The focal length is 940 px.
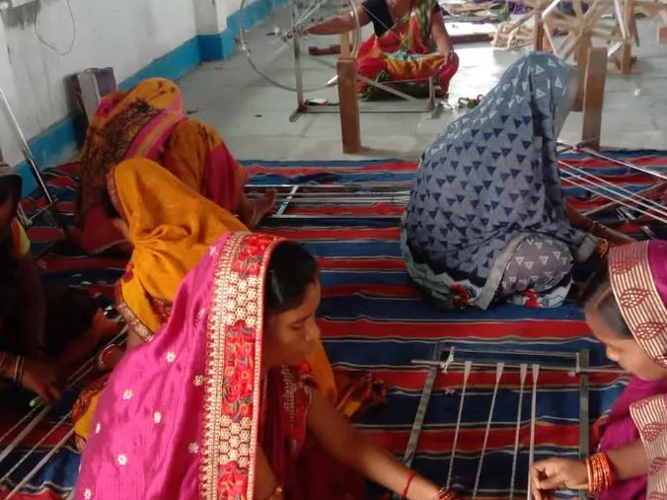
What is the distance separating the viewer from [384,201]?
4.07m

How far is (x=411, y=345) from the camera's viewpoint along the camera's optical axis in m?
2.82

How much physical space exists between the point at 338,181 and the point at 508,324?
167 centimetres

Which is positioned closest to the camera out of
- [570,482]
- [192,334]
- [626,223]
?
[192,334]

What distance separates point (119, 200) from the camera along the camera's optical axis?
2.47m

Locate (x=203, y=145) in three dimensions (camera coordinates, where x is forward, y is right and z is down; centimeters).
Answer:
(345, -47, -38)

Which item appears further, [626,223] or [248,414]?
[626,223]

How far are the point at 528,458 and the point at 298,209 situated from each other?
6.74ft

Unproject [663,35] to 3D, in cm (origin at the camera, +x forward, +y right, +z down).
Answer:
(725, 250, -162)

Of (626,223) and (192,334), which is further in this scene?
(626,223)

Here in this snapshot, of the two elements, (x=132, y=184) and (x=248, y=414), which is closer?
(x=248, y=414)

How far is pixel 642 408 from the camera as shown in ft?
5.46

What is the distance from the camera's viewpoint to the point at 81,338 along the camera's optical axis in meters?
2.96

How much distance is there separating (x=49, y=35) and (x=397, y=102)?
2.07m

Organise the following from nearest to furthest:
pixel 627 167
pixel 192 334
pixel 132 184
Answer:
pixel 192 334
pixel 132 184
pixel 627 167

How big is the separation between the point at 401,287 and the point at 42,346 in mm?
1197

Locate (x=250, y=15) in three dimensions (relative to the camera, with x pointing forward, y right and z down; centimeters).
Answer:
(889, -77, -216)

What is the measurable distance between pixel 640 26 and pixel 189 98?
3985 mm

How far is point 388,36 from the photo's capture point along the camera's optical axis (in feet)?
19.2

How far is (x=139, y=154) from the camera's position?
10.6ft

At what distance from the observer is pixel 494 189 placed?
9.36 feet

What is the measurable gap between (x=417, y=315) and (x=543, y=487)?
1.22 m

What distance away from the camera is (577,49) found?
16.4 feet
